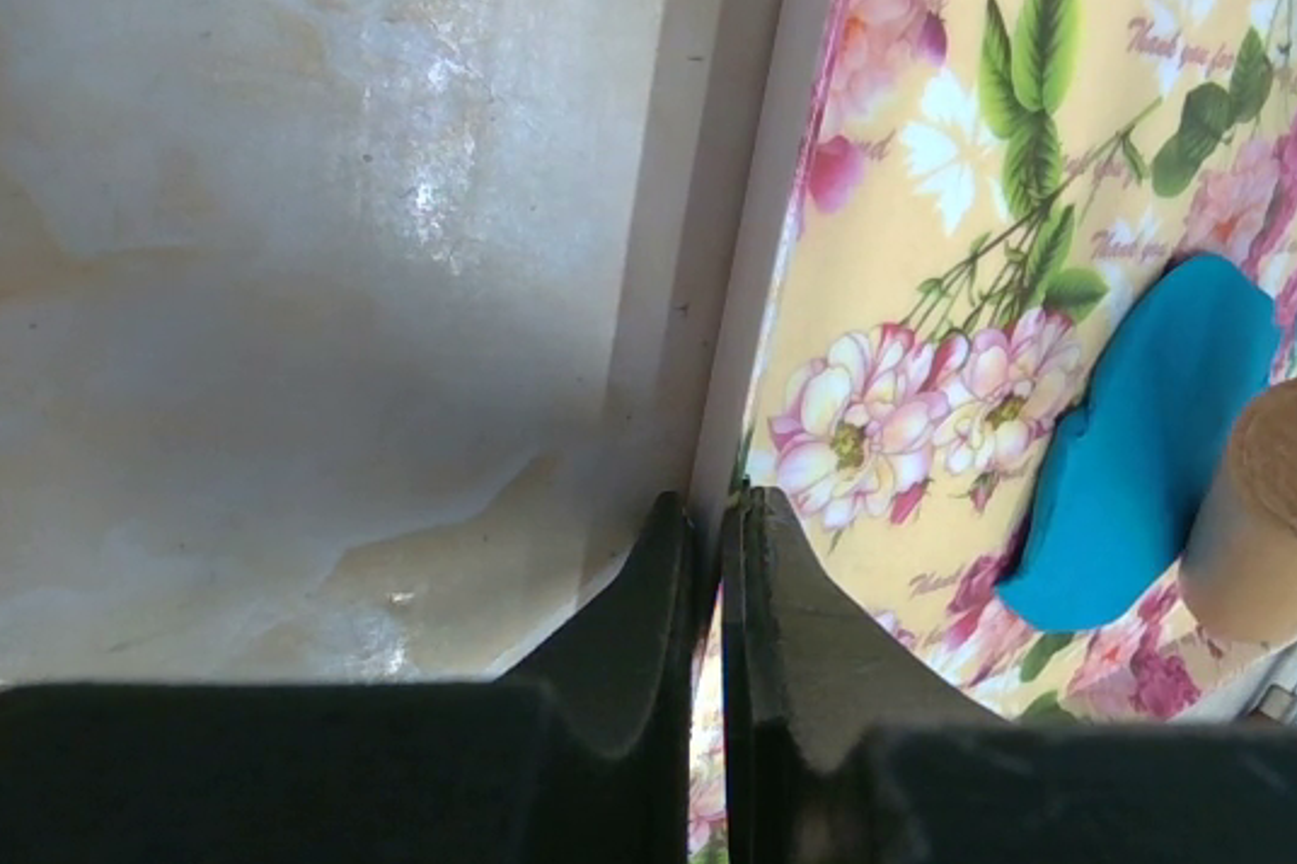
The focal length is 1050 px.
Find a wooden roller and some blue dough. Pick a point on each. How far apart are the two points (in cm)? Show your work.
Wooden roller: at (1295, 523), depth ≈ 18.6 cm
Blue dough: at (1182, 371), depth ≈ 21.4 cm
Difference in the image plane ≈ 2.9 cm
Depth difference = 21.4 - 18.6 = 2.8 cm
Distance = sqrt(difference in the image plane^2 + depth difference^2) = sqrt(2.9^2 + 2.8^2) = 4.0 cm
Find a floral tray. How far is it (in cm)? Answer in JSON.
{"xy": [1232, 25], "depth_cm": 18.2}
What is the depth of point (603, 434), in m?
0.138
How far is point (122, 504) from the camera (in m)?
0.103
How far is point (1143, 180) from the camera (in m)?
0.185
